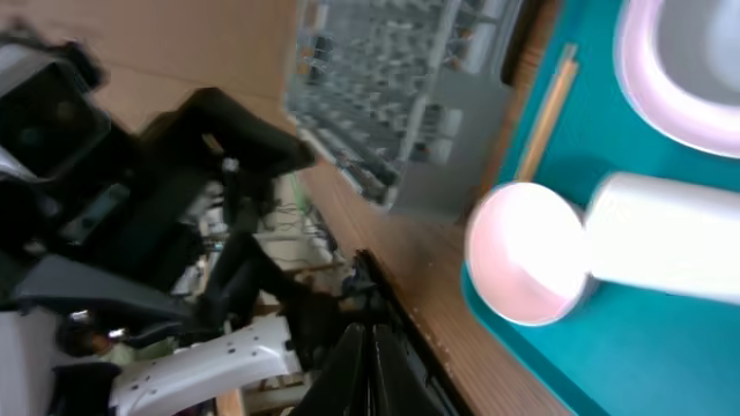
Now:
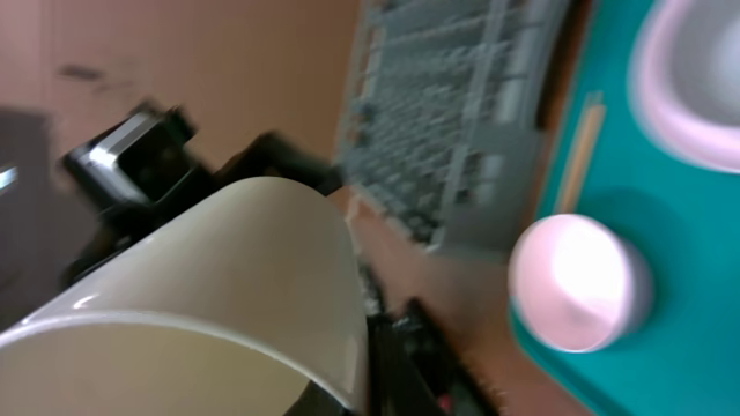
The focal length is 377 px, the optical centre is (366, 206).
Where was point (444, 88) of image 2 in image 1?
[406, 25]
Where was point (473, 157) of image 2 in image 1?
[433, 109]
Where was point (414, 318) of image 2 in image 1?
[364, 272]
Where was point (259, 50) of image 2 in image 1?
out of view
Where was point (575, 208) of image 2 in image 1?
[535, 174]
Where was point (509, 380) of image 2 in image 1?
[454, 339]
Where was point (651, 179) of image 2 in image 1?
[619, 150]
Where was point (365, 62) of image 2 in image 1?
out of view
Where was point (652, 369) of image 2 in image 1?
[594, 341]
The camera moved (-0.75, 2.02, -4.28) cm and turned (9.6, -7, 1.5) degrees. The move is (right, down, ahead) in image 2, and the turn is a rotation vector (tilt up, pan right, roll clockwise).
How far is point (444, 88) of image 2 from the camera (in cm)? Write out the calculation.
Match in image 1: (406, 25)
Lens distortion: small
Corrected for the turn = (406, 25) rotated by (-9.6, 7, -1.5) degrees = (446, 93)
Shift in y = 93 − 88 = 5 px, too small to triangulate
Estimated depth ≈ 58.8 cm
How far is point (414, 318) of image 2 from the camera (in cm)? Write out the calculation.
Match in image 1: (364, 272)
Lens distortion: small
Corrected for the turn = (364, 272) rotated by (-9.6, 7, -1.5) degrees = (414, 340)
Shift in y = 340 − 318 = 22 px
Pixels from centre = 340 − 206 = 134 px
Depth = (focal length × move down − pixels from centre × move ahead) / shift = (377 × 2.02 − 134 × (-4.28)) / 22 = (761.54 − (-573.52)) / 22 = 1335.06 / 22 = 60.7 cm
